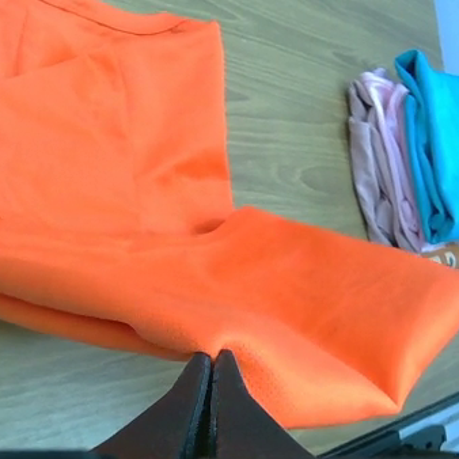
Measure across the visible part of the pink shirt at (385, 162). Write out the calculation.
True span ≈ 5.6 cm
Opposite edges: (352, 167), (406, 159)
Span in the image = √((406 - 352)² + (167 - 159)²) = 55 px
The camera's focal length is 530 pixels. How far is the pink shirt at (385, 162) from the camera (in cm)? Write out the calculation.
Distance = focal length · true span / span in the image = 530 · 5.6 / 55 = 54.0 cm
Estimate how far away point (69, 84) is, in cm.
32.8
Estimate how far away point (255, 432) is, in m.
0.088
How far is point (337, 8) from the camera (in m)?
0.582
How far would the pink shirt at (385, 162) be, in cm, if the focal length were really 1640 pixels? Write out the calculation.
Distance = focal length · true span / span in the image = 1640 · 5.6 / 55 = 167.0 cm
